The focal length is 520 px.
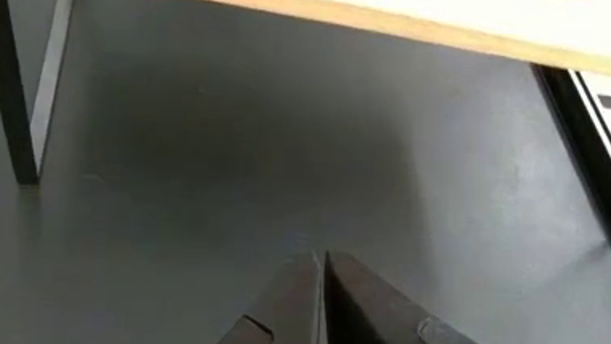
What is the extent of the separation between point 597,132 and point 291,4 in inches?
13.58

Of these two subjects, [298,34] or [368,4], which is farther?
[298,34]

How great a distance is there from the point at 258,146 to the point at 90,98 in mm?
109

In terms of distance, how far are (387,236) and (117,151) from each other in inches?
6.88

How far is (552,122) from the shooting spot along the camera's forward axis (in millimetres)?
454

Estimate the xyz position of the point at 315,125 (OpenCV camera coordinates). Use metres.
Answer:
(0.007, -0.032, 0.367)

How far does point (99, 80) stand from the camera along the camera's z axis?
329 millimetres

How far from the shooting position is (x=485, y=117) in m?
0.430

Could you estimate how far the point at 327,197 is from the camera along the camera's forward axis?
1.100 feet

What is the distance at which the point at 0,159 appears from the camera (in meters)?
0.278

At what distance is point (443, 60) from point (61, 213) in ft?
1.086

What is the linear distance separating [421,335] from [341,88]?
33.7cm

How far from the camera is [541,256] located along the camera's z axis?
1.197 ft

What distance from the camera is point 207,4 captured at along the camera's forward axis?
402 mm

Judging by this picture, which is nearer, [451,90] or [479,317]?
[479,317]

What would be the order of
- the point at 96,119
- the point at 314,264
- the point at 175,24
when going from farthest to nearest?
the point at 175,24, the point at 96,119, the point at 314,264

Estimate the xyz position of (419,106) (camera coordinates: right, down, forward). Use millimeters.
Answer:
(88, -51, 413)

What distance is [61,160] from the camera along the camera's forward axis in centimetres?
29.0

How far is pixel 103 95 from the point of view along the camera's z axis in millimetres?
325

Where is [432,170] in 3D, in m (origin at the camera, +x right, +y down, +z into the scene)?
(0.091, -0.001, 0.379)

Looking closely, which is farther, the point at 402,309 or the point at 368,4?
the point at 368,4

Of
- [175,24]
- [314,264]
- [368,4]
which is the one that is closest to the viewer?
[314,264]

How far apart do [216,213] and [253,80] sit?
0.113 metres
